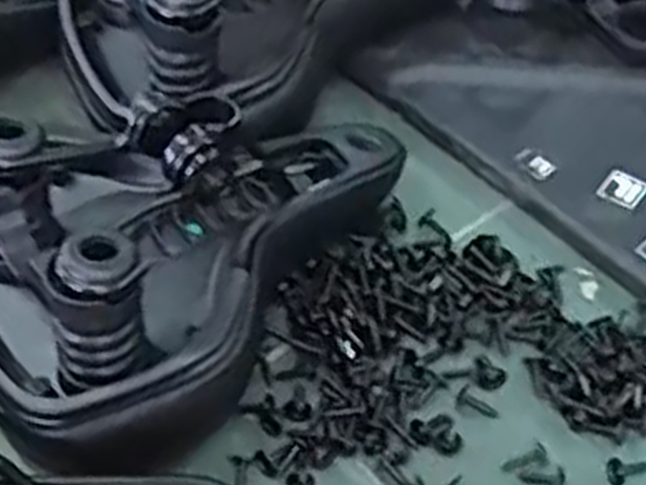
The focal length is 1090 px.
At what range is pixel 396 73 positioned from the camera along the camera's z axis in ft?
2.202

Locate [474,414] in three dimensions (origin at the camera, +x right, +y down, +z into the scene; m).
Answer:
(0.073, 0.083, 0.522)

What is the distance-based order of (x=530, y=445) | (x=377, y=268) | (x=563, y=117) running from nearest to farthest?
(x=530, y=445) < (x=377, y=268) < (x=563, y=117)

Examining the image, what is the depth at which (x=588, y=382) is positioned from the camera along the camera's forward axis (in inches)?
20.75

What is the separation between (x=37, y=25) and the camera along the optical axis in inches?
27.87

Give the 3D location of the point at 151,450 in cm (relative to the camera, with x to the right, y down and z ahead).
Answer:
(-7.8, 9.6, 49.3)

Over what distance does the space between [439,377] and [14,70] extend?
361 millimetres

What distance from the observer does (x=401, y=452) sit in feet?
1.674

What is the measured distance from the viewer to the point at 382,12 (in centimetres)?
67.2

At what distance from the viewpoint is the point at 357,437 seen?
1.685ft

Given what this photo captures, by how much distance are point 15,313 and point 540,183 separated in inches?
11.46

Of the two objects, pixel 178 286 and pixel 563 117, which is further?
pixel 563 117

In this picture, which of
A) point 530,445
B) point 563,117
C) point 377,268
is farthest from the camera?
point 563,117

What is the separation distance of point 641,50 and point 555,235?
0.142 meters

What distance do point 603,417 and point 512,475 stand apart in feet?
0.175

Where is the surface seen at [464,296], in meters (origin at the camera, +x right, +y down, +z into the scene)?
(0.073, 0.028, 0.567)

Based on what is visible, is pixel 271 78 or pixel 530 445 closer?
pixel 530 445

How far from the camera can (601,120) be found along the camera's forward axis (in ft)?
2.082

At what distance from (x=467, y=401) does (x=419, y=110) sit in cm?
20.3

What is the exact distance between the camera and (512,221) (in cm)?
60.4

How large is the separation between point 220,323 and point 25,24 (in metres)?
0.310

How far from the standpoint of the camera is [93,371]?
19.28 inches
